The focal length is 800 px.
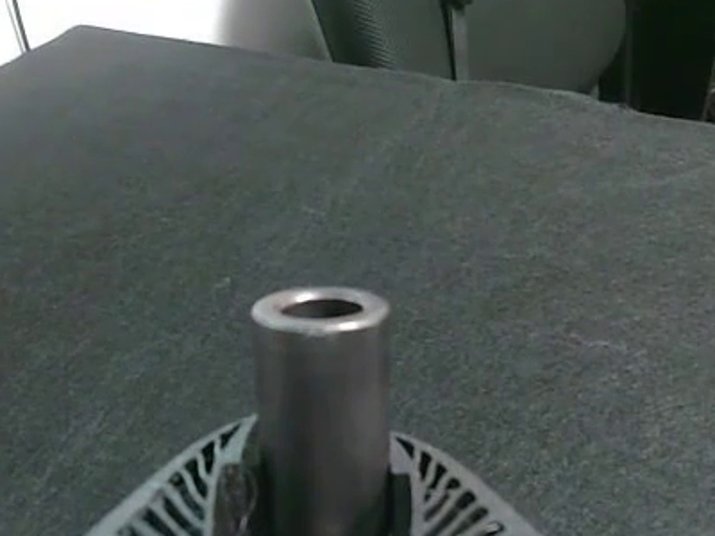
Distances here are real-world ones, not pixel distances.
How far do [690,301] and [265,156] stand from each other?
0.223m

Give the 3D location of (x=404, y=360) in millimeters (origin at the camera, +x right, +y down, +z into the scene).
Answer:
(17, 33, 291)

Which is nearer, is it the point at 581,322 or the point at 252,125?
the point at 581,322

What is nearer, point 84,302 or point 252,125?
point 84,302

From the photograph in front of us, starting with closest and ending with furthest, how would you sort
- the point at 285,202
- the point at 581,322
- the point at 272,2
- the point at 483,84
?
1. the point at 581,322
2. the point at 285,202
3. the point at 483,84
4. the point at 272,2

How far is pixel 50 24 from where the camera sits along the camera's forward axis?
0.591m

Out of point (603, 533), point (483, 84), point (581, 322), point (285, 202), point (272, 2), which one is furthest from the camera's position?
point (272, 2)

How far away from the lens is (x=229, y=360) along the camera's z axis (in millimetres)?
302

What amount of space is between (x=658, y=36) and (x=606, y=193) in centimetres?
65.1

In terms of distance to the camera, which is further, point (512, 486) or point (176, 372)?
point (176, 372)

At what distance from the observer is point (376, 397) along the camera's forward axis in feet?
0.383

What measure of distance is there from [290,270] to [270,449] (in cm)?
22.5

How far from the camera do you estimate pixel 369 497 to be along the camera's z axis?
0.120 m

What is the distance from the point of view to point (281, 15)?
76.1 cm

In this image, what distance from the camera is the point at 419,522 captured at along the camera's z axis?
0.107m

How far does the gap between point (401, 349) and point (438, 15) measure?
465 mm

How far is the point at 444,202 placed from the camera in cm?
36.9

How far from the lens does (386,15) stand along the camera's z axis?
646mm

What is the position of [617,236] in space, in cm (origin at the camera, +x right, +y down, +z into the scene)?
(10.8, -1.3, 33.4)

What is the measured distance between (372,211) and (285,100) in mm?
132

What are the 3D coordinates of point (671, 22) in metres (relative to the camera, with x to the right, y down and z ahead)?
(0.348, -0.272, 0.910)

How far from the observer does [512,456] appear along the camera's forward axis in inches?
9.88

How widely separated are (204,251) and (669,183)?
0.686ft
